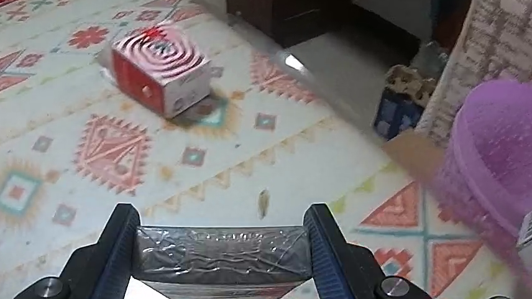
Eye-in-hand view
Q1. Grasp planning: width of the red swirl-top box at pixel (x=160, y=70)?
a. 8cm
b. 15cm
A1. a. 8cm

Q2. What's the length of the vector from the red swirl-top box at pixel (x=160, y=70) to the worktop at pixel (x=8, y=197)?
a. 17cm
b. 37cm
A2. a. 17cm

